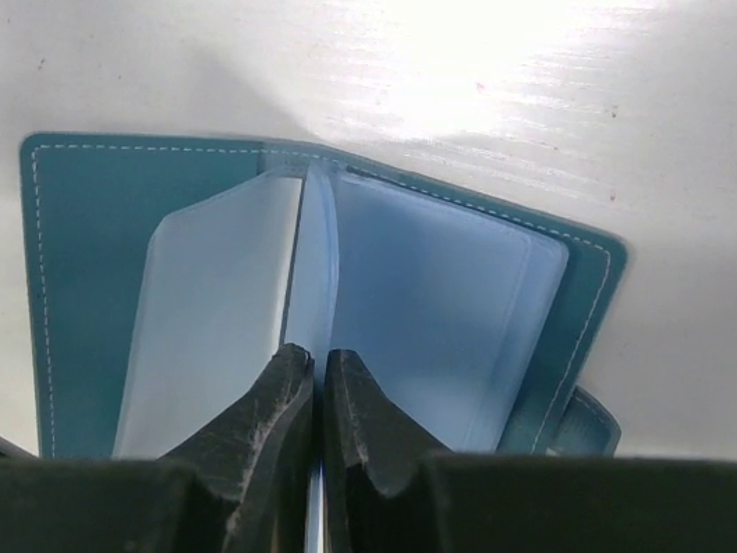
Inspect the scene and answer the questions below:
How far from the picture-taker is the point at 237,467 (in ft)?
0.24

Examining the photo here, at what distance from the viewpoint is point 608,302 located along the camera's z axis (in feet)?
0.50

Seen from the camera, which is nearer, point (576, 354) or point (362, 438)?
point (362, 438)

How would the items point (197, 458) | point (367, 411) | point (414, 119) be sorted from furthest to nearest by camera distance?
point (414, 119) → point (367, 411) → point (197, 458)

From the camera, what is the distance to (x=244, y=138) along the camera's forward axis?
179mm

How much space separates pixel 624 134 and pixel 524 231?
0.104ft

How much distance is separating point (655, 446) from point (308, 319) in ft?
0.33

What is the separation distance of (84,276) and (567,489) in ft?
0.76

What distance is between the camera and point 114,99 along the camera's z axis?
0.637 feet

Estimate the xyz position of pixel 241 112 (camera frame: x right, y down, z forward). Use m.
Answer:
(-0.038, -0.049, 0.176)

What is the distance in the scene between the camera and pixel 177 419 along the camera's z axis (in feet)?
0.77

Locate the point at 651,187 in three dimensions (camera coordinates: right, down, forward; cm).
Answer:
(6.3, -2.0, 13.9)

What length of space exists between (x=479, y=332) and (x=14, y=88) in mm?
187

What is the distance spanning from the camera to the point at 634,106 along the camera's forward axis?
13.5 centimetres

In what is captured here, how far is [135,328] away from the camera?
8.95 inches

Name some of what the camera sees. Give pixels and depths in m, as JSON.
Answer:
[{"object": "teal-blue card holder", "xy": [77, 258], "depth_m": 0.228}]

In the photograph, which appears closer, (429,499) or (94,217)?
(429,499)

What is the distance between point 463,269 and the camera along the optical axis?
0.534 ft
